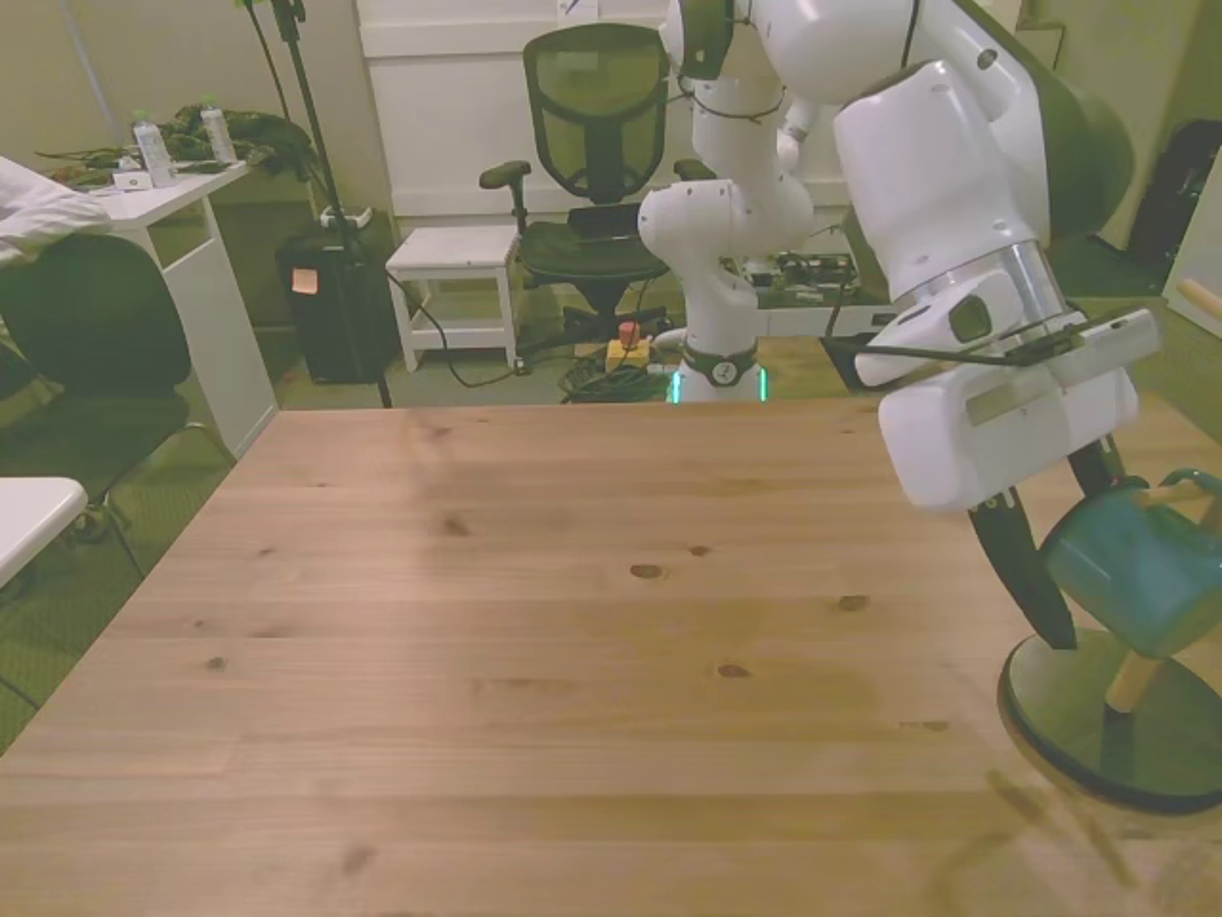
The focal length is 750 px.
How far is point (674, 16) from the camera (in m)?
0.77
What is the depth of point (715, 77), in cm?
79.8
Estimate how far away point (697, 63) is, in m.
0.78
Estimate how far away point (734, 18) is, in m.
0.74
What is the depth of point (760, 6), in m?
0.66
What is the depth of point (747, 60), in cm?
77.9
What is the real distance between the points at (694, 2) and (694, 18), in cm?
1.3
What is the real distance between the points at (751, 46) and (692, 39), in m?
0.06
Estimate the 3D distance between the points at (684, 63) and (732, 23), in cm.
6.3
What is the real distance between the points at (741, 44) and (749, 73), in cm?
4.3
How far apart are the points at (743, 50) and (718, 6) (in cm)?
5.4
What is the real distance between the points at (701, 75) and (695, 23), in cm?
5.6
